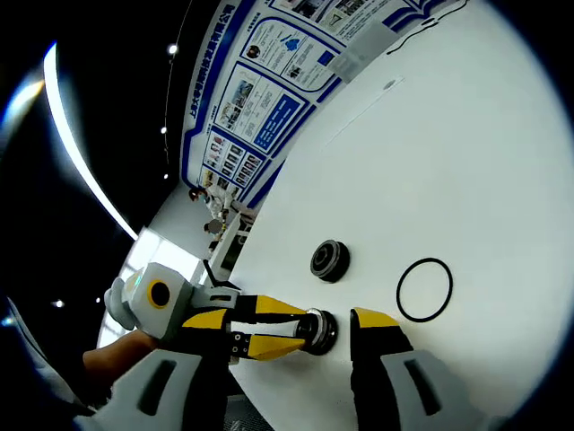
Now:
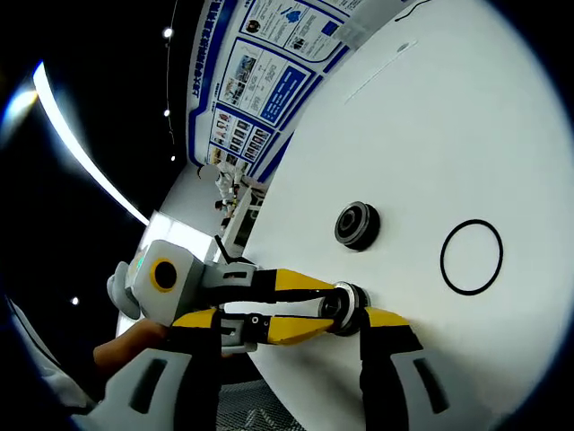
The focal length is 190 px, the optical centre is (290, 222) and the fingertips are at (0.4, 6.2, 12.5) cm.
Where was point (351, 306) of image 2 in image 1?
[320, 329]
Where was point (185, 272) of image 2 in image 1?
[176, 292]
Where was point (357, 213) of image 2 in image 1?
[329, 250]
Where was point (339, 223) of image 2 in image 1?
[314, 258]
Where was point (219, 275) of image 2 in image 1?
[206, 297]
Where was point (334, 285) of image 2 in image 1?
[306, 310]
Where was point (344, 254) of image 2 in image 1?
[318, 285]
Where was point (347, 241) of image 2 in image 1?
[320, 274]
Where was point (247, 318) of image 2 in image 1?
[231, 335]
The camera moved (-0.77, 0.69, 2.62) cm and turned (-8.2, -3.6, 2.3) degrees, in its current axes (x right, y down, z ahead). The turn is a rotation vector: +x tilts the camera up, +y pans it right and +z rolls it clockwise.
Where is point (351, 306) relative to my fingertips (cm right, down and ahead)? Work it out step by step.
In image 1: (320, 329)
Lens distortion: too large to triangulate
Depth by eye ≈ 11.7 cm
Right of the camera ≈ 4.2 cm
Down from the camera ≈ 5.8 cm
From the fingertips = (right, down, depth) - fingertips = (4.2, 5.8, 11.7) - (0.4, 6.2, 12.5) = (3.8, -0.4, -0.8) cm
Between the fingers? maybe
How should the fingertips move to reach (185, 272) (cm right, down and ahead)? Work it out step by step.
In image 1: (176, 292)
Lens distortion: too large to triangulate
Depth by eye ≈ 13.7 cm
Right of the camera ≈ -8.8 cm
Down from the camera ≈ 4.2 cm
From the fingertips = (right, down, depth) - fingertips = (-8.8, 4.2, 13.7) - (0.4, 6.2, 12.5) = (-9.2, -2.0, 1.2) cm
Between the fingers? no
